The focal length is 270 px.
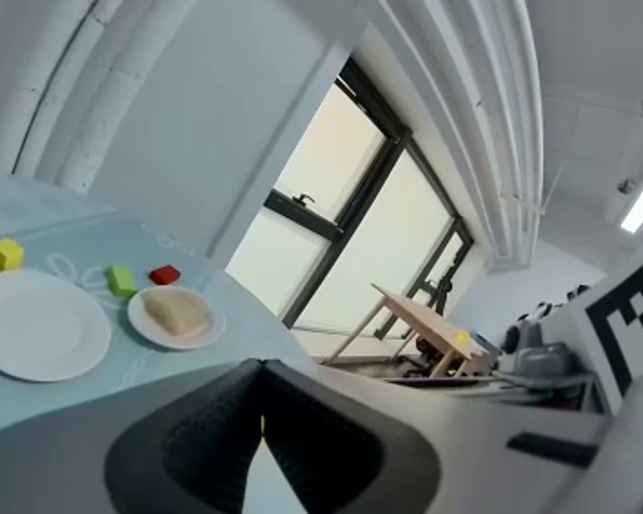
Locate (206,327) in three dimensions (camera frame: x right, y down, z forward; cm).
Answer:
(-16.4, 10.7, 37.2)

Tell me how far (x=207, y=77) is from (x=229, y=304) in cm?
68.6

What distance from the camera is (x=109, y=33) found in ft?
1.15

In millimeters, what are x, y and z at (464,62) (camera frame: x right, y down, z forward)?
(769, -941, 1176)

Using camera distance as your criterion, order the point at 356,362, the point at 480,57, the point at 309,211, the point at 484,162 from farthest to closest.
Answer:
1. the point at 356,362
2. the point at 484,162
3. the point at 309,211
4. the point at 480,57

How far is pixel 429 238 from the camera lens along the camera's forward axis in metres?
2.98

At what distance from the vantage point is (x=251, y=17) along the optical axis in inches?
26.25

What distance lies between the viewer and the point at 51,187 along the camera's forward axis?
380mm

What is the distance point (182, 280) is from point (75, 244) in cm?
20.0

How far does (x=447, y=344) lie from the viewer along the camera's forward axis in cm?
170.8

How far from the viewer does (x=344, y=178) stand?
5.835ft

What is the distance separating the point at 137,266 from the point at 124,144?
1.562 ft

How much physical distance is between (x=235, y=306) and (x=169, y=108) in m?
0.62

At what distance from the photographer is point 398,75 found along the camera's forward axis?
126.6cm

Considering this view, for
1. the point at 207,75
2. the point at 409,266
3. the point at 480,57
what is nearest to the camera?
the point at 207,75

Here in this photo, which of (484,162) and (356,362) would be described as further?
(356,362)

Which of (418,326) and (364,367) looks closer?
(418,326)

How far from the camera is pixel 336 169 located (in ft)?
5.55

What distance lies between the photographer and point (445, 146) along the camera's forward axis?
1.76 m

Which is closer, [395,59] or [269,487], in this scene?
[269,487]

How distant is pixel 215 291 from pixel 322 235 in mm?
1320

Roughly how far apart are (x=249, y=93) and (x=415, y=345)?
3338mm

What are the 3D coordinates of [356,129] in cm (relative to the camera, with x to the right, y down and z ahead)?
(24.3, -77.9, 162.7)
